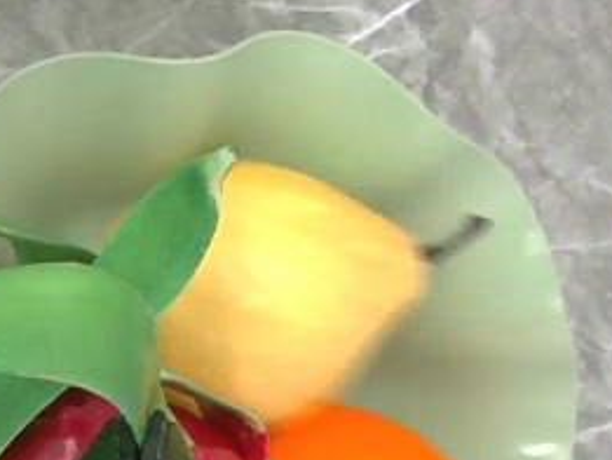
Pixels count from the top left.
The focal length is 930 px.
Q1. Camera-wise, point column 451, row 376 or point column 594, row 259, which is closer?
(a) point column 451, row 376
(b) point column 594, row 259
A1. (a)

Q2. How far from the camera would you say point column 97, row 15 is?
(a) 285 millimetres
(b) 620 millimetres
A2. (a)

Q3. What's the camera depth reading for point column 601, row 125?
(a) 606 millimetres
(b) 143 millimetres
(c) 375 millimetres
(d) 232 millimetres
A3. (c)

Q4. How far is point column 601, row 125 located from point column 451, row 376?
(a) 30 millimetres
(b) 254 millimetres
(c) 61 millimetres
(d) 125 millimetres
A4. (d)

Q5. For the log: distance between point column 97, row 15 and point column 603, row 421?
(a) 255 millimetres
(b) 381 millimetres
A5. (a)

Q6. Could you estimate how far point column 336, row 156 is from the camera?
(a) 301 millimetres
(b) 158 millimetres
A6. (a)

Q7. distance from camera to point column 603, row 421?
(a) 145 millimetres
(b) 631 millimetres
(c) 237 millimetres
(d) 387 millimetres
A7. (d)

